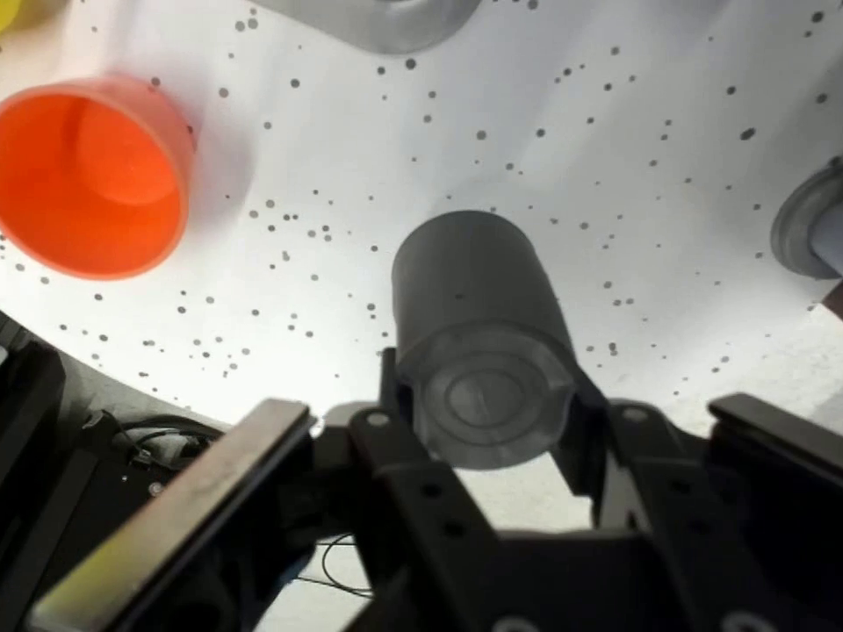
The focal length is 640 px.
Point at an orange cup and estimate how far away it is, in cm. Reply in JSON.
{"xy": [76, 176], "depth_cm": 21.2}
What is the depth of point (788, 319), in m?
0.24
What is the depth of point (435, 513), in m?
0.09
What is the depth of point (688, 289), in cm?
23.5
